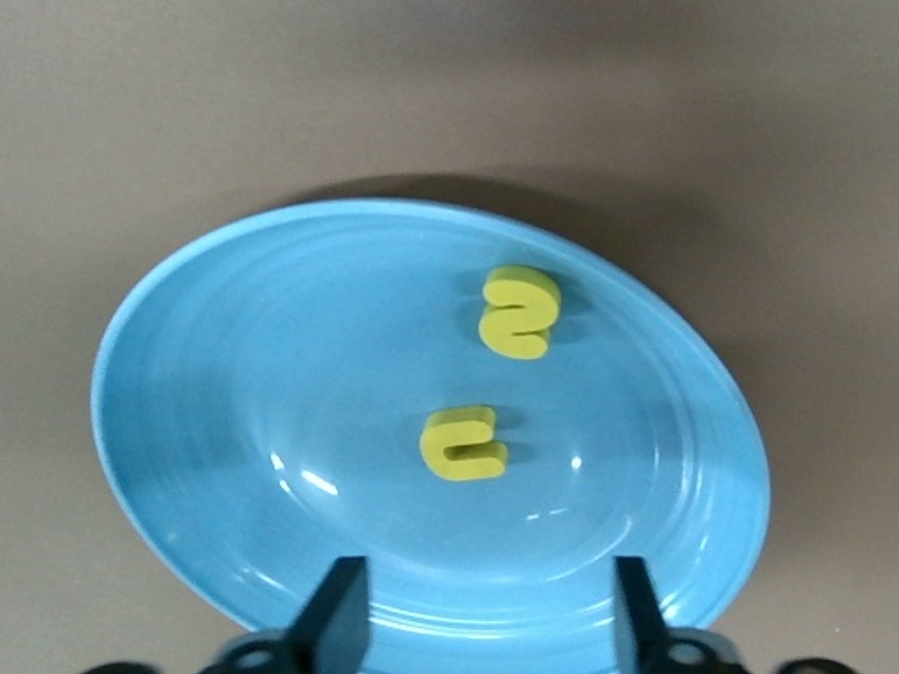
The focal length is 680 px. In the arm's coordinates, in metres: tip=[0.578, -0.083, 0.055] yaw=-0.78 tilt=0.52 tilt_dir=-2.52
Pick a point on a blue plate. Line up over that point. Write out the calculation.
Blue plate: pixel (275, 368)
Going straight down, the gripper lands at: (514, 436)
Error right in the picture ≈ -0.070 m
Error up in the picture ≈ 0.024 m
Picture right, in the arm's axes = (cos(yaw), sin(yaw)) = (cos(-0.78), sin(-0.78)) = (0.711, -0.703)
Picture up, in the arm's axes = (-sin(yaw), cos(yaw)) = (0.703, 0.711)
Move = error right · picture right + error up · picture up = -0.070 · (0.711, -0.703) + 0.024 · (0.703, 0.711) = (-0.033, 0.066) m
Target = tip + move = (0.578, -0.083) + (-0.033, 0.066) = (0.545, -0.017) m
Distance to move = √((-0.033)² + 0.066²) = 0.074 m
Lined up to begin with (within 0.02 m)? 0.074 ≥ 0.02, so no
